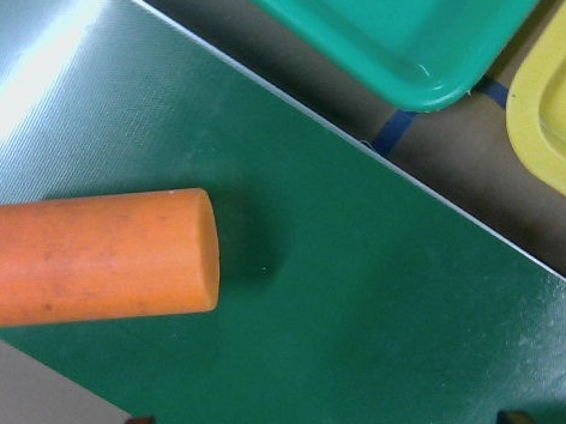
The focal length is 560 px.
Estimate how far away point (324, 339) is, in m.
0.23
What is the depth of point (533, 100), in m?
0.24
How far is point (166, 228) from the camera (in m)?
0.18
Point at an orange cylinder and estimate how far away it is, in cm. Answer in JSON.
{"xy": [118, 255], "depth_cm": 18.1}
